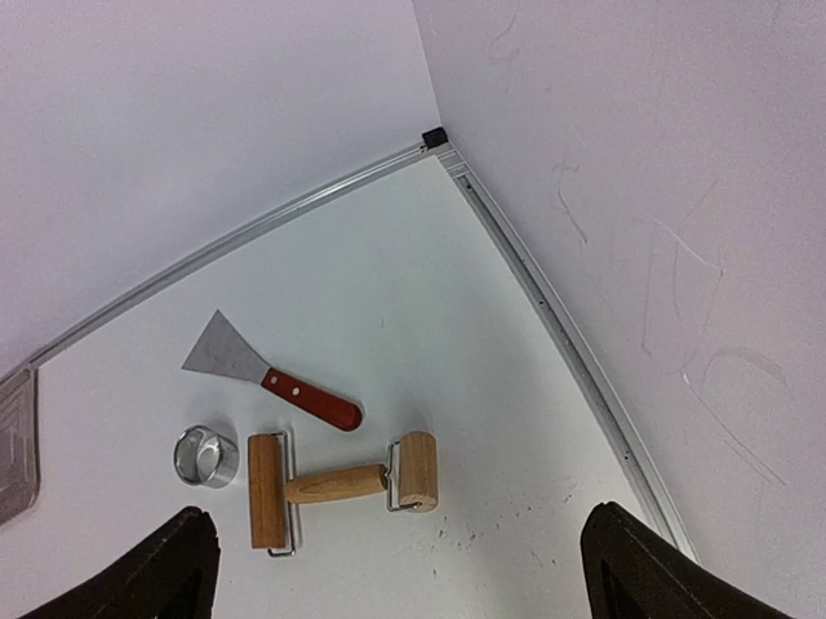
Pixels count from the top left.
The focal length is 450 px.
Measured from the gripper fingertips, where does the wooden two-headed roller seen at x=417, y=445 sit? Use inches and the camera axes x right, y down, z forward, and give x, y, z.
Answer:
(0.3, 2.2, 9.7)
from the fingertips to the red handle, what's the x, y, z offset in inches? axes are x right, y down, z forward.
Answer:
(-2.8, 1.4, 11.7)
